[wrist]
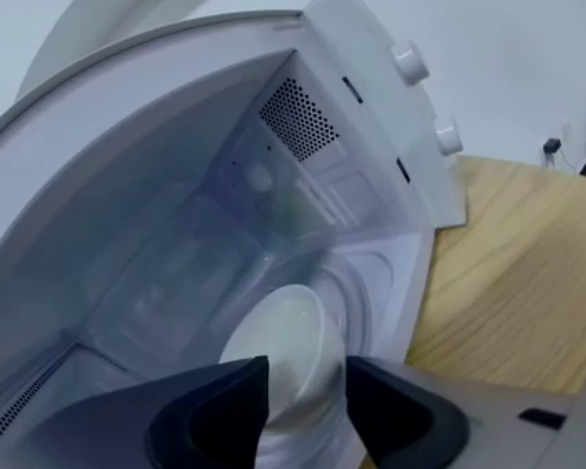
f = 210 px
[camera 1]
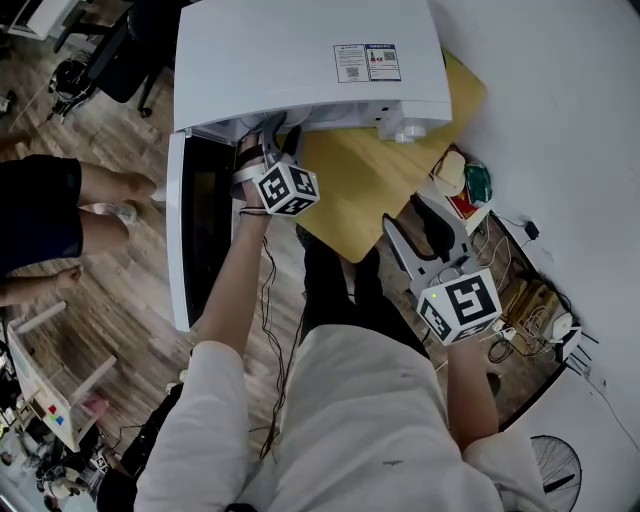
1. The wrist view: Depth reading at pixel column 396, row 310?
about 13.8 centimetres
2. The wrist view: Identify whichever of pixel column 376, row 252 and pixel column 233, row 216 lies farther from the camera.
pixel column 233, row 216
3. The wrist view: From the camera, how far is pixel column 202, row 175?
about 27.9 centimetres
